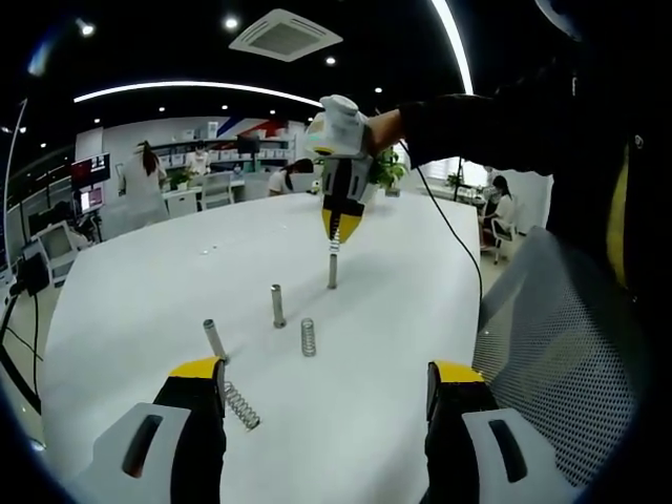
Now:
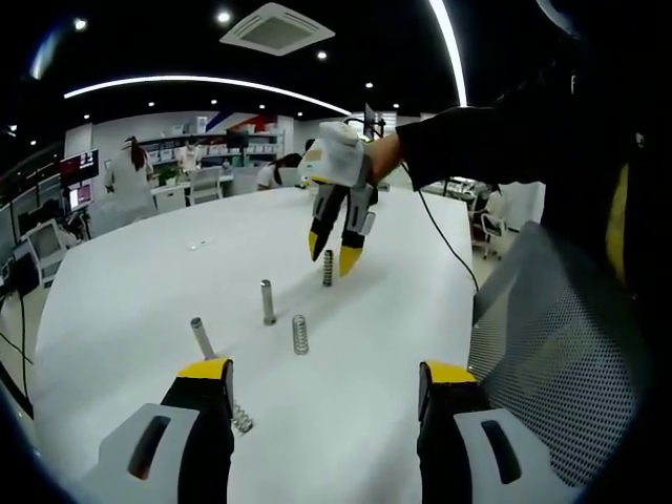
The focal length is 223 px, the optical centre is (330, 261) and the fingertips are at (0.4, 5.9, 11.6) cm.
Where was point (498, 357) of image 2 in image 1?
[502, 362]
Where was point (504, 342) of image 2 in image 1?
[508, 347]
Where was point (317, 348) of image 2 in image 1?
[325, 351]
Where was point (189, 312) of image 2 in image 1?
[200, 314]
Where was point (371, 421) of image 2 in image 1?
[377, 421]
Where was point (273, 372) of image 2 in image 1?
[281, 372]
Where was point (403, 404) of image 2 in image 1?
[410, 405]
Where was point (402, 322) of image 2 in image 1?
[408, 325]
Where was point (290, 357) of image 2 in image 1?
[298, 359]
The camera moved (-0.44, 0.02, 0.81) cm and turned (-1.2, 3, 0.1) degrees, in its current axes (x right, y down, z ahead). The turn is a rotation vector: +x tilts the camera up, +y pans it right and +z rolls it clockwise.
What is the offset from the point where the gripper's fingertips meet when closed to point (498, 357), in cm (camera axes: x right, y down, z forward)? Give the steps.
In image 1: (502, 362)
Lens distortion: too large to triangulate
Depth: about 19.0 cm
Right of the camera: about 19.9 cm
Down from the camera: about 11.5 cm
Offset = (right, down, depth) - fingertips = (19.9, 11.5, 19.0) - (0.4, 5.9, 11.6) = (19.5, 5.6, 7.4) cm
Would the fingertips close on that exact spot? no
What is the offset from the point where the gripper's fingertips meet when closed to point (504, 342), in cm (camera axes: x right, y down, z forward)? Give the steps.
In image 1: (508, 347)
Lens distortion: too large to triangulate
Depth: about 19.7 cm
Right of the camera: about 21.3 cm
Down from the camera: about 10.0 cm
Offset = (right, down, depth) - fingertips = (21.3, 10.0, 19.7) - (0.4, 5.9, 11.6) = (20.9, 4.1, 8.1) cm
Would the fingertips close on that exact spot? no
